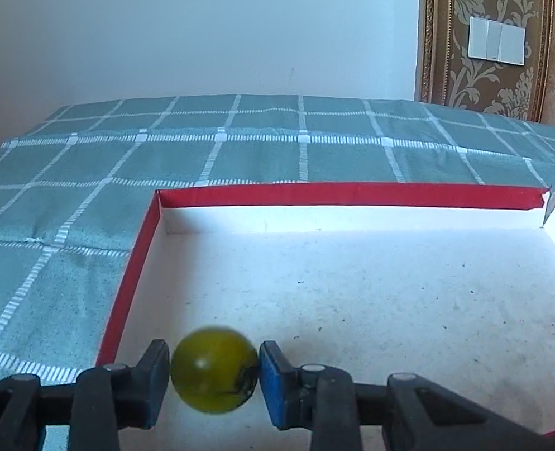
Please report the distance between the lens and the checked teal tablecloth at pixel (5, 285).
234 mm.
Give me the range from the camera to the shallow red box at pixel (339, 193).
282 mm.
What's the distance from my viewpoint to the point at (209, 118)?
504 mm.
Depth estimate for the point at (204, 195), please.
274 mm.
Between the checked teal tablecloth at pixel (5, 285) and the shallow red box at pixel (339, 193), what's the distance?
237 mm.
